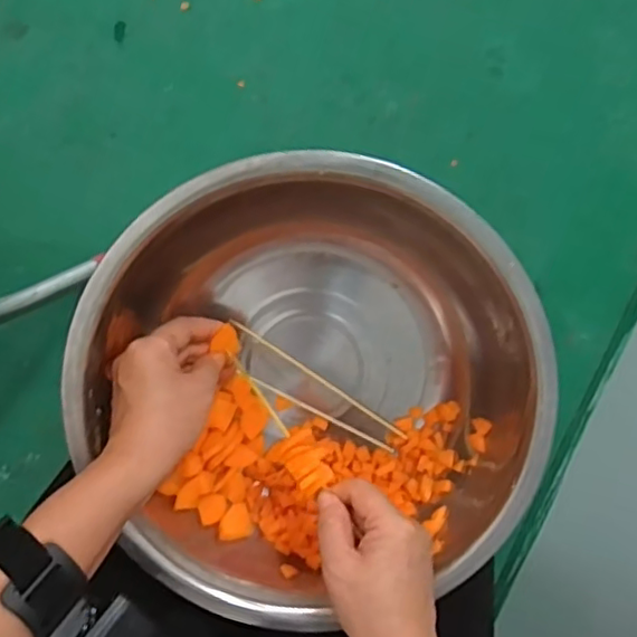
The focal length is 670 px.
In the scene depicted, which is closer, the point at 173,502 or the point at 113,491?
the point at 113,491

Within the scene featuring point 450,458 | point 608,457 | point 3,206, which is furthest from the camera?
point 3,206

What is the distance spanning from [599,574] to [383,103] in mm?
775

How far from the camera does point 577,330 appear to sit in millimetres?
1057

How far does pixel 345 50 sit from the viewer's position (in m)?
1.156

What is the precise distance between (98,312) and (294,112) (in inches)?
31.88

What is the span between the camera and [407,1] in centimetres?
118.5

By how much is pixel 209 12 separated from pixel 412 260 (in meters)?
0.899

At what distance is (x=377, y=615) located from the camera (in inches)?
13.99

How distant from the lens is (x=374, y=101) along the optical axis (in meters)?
1.133

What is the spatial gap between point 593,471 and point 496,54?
0.708m

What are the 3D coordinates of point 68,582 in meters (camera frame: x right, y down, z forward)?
(-0.128, 0.135, 0.334)

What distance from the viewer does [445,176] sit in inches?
42.89

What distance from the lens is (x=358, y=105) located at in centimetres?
113.0

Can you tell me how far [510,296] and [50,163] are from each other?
88.8cm

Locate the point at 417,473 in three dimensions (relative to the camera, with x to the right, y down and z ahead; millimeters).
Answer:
(70, 111, 481)

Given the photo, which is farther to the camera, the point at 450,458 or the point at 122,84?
the point at 122,84

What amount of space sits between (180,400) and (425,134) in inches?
33.01

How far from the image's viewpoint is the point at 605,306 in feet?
3.497

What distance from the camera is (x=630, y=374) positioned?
842 millimetres

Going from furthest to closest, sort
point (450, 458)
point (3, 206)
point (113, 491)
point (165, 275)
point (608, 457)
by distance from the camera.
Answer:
1. point (3, 206)
2. point (608, 457)
3. point (450, 458)
4. point (165, 275)
5. point (113, 491)

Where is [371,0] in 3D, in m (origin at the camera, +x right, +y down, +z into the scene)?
(0.091, -0.550, 1.183)
